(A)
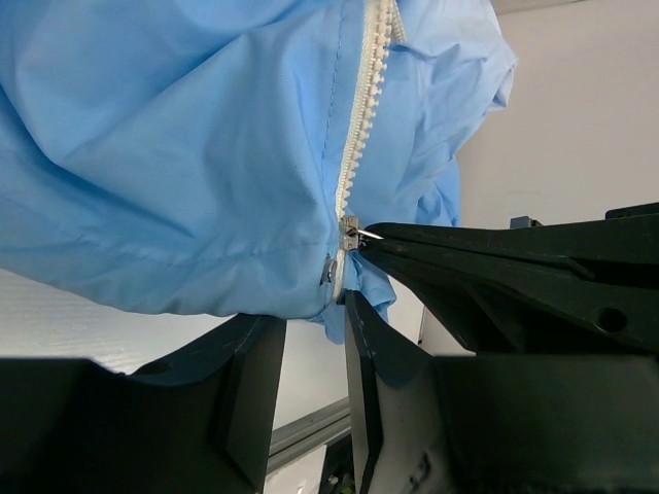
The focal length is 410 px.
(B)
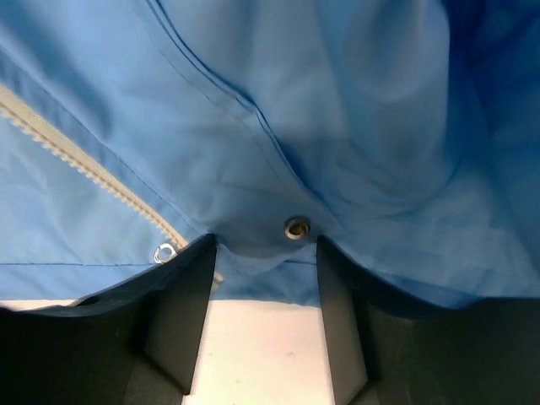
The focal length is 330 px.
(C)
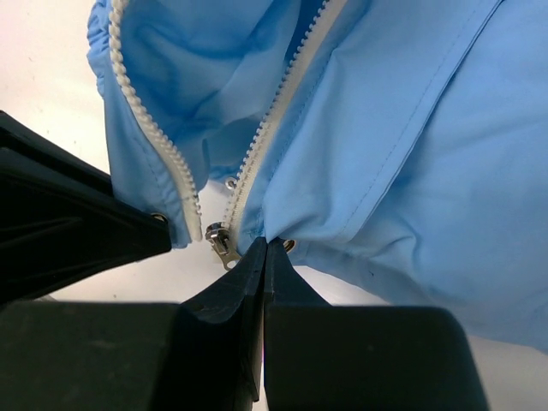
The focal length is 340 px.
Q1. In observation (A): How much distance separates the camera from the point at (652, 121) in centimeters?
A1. About 63.6 cm

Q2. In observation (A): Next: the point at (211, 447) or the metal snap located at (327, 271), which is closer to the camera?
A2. The point at (211, 447)

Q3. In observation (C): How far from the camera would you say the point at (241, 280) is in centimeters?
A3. About 9.5 cm

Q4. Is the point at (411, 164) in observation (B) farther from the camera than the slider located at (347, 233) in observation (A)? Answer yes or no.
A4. No

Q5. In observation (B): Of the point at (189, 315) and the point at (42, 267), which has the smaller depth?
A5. The point at (189, 315)

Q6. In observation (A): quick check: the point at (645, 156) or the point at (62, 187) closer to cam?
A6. The point at (62, 187)

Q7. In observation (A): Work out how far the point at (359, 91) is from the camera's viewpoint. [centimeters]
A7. About 13.7 cm

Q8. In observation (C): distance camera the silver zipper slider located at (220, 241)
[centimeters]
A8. About 15.5 cm

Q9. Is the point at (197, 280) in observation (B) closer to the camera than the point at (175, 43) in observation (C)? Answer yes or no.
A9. Yes

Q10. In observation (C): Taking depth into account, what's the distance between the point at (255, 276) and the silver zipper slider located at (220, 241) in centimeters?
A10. About 6.0 cm

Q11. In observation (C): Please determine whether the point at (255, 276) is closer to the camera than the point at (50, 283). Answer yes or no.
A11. Yes

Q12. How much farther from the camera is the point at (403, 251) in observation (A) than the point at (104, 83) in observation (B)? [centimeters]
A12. 3.1 cm

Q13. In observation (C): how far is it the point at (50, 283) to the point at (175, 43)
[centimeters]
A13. About 10.6 cm

